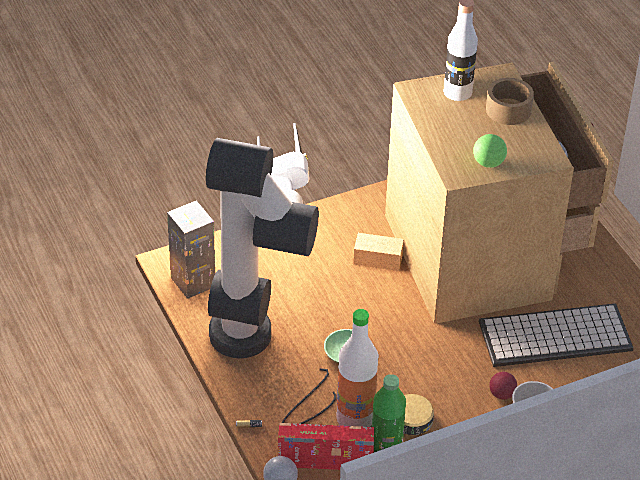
Next: overall length of the keyboard.

~0.30 metres

Width across the ball at pixel <490, 150>, please.

~0.06 metres

Give me the depth of the box at pixel <378, 251>.

~3.86 metres

How long would a straight line from the roll of tape at pixel <510, 92> to the keyboard at pixel <555, 335> be?

~0.52 metres

What's the real length of the box at pixel <378, 251>, longest dimension?

~0.10 metres

More than 0.039 metres wide: is that true of the box at pixel <378, 251>?

yes

I'd like to know the width of the roll of tape.

~0.09 metres

